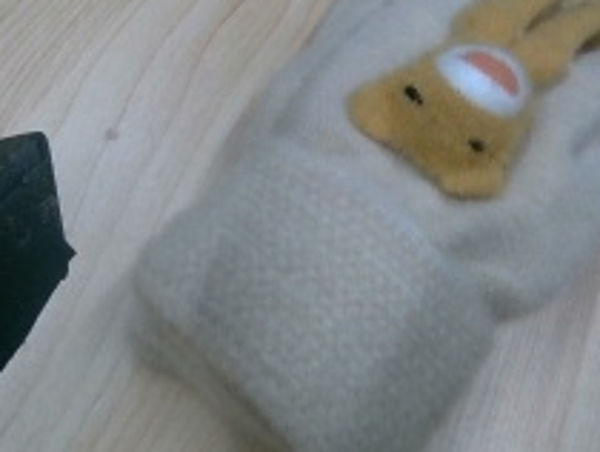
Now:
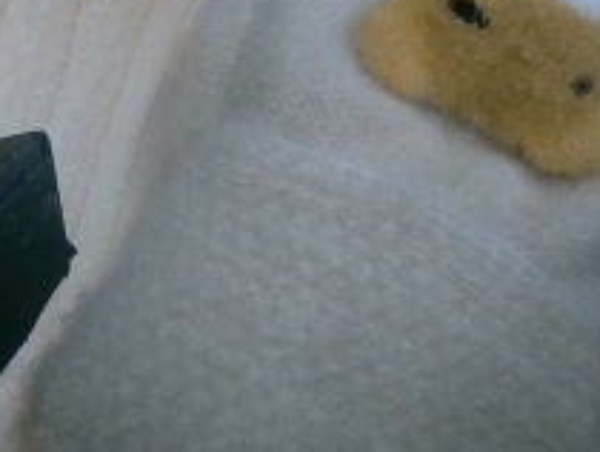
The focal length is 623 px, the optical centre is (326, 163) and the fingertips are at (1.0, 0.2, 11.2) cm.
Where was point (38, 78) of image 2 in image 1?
[164, 103]
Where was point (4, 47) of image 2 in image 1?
[147, 81]
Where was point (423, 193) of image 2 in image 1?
[368, 188]
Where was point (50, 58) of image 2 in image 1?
[173, 92]
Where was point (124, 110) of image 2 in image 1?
[214, 130]
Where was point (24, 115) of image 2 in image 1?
[152, 124]
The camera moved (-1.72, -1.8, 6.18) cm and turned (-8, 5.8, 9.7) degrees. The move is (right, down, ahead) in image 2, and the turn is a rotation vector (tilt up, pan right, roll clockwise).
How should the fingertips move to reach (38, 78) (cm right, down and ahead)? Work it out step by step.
In image 1: (164, 103)
Lens distortion: small
Without the rotation = (164, 103) rotated by (8, -5.8, -9.7) degrees = (75, 46)
Shift in x = 75 − 38 = 37 px
Pixels from centre = 75 − 326 = -251 px
Depth = (focal length × move right − pixels from centre × move ahead) / shift = (623 × (-1.72) − (-251) × 6.18) / 37 = (-1071.56 − (-1551.18)) / 37 = 479.62 / 37 = 13.0 cm
Right of the camera = (x − centre x) × depth / focal length = (38 − 326) × 13.0 / 623 = -6.0 cm
Down from the camera = (y − centre y) × depth / focal length = (78 − 163) × 13.0 / 623 = -1.8 cm
From the fingertips = (right, down, depth) − fingertips = (-6.0, -1.8, 13.0) − (1.0, 0.2, 11.2) = (-7.0, -2.0, 1.8) cm
Would closing now pinch that exact spot? no
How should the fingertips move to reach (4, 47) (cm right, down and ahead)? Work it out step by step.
In image 1: (147, 81)
Lens distortion: small
Without the rotation = (147, 81) rotated by (8, -5.8, -9.7) degrees = (51, 25)
Shift in x = 51 − 4 = 47 px
Pixels from centre = 51 − 326 = -275 px
Depth = (focal length × move right − pixels from centre × move ahead) / shift = (623 × (-1.72) − (-275) × 6.18) / 47 = (-1071.56 − (-1699.5)) / 47 = 627.94 / 47 = 13.4 cm
Right of the camera = (x − centre x) × depth / focal length = (4 − 326) × 13.4 / 623 = -6.9 cm
Down from the camera = (y − centre y) × depth / focal length = (47 − 163) × 13.4 / 623 = -2.5 cm
From the fingertips = (right, down, depth) − fingertips = (-6.9, -2.5, 13.4) − (1.0, 0.2, 11.2) = (-7.9, -2.7, 2.2) cm
Would closing now pinch that exact spot? no
